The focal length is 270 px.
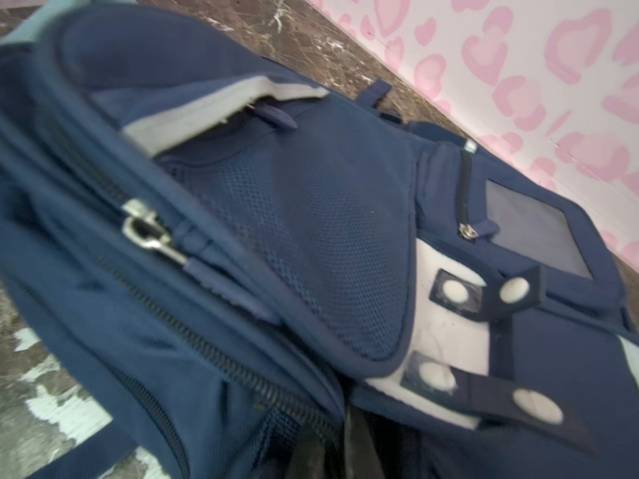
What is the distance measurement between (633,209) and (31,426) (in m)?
0.595

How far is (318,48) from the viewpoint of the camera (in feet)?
1.433

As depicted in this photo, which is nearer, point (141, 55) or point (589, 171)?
point (141, 55)

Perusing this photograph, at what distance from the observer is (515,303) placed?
12.9 cm

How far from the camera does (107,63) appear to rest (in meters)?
0.075

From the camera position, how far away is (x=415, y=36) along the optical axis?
42.2 cm

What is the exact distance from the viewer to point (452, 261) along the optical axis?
0.182m

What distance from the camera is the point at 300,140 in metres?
0.123

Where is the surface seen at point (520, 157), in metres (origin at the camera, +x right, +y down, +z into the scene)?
(0.296, -0.113, 0.382)

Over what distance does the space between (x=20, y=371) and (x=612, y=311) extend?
0.404 metres

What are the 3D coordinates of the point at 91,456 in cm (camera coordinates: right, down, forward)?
(-12.9, 11.6, 15.8)

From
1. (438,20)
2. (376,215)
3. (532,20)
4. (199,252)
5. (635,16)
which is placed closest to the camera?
(199,252)

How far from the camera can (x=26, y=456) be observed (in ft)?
0.529

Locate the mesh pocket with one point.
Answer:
(324, 256)

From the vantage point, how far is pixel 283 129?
0.118 m

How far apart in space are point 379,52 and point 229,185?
1.714 feet

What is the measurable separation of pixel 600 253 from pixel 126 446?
0.378 m

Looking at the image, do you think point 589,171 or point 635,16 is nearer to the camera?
point 635,16
